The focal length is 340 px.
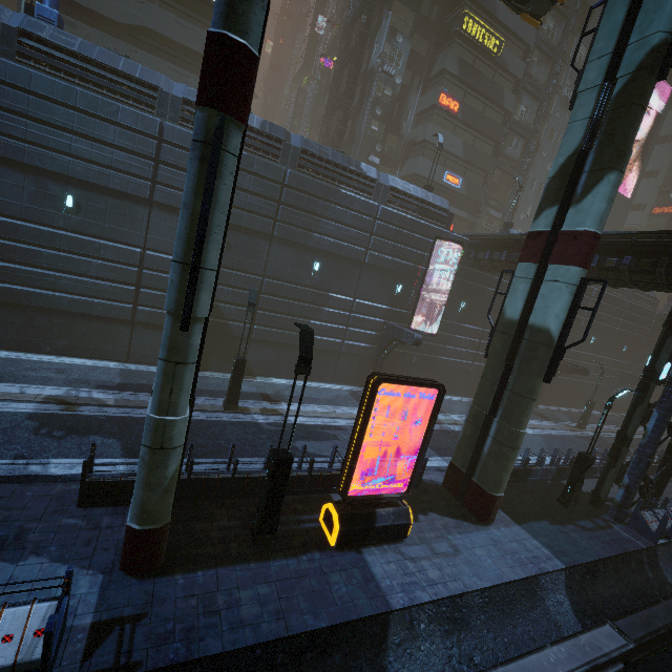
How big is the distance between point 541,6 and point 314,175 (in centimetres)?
1434

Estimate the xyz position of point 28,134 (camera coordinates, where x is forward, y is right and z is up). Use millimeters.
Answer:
(13859, -12668, 8294)

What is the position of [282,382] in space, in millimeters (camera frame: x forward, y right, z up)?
(20641, -3257, -2870)

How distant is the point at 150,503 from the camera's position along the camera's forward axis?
673 centimetres

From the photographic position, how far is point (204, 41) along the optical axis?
24.5 m

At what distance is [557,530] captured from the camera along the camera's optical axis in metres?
12.6

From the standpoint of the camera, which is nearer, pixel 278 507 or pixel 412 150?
pixel 278 507

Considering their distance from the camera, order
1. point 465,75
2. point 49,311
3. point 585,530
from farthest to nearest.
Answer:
1. point 465,75
2. point 49,311
3. point 585,530

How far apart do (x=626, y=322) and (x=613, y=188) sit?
108 feet

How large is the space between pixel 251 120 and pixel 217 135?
15.3m

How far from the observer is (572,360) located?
3259cm

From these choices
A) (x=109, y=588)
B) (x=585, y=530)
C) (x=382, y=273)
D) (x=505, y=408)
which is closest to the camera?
(x=109, y=588)

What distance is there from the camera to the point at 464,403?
86.4 feet

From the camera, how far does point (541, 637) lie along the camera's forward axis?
9.12 metres

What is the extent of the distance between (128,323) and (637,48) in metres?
22.0

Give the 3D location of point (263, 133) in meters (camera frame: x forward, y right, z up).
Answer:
(17.69, -3.84, 10.64)

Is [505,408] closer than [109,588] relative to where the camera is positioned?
No

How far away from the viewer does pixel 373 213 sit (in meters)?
20.6

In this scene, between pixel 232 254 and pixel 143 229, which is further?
pixel 232 254

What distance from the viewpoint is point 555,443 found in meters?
22.5

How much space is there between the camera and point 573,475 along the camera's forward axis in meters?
14.3

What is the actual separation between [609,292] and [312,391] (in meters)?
32.0

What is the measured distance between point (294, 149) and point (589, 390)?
37.3 metres
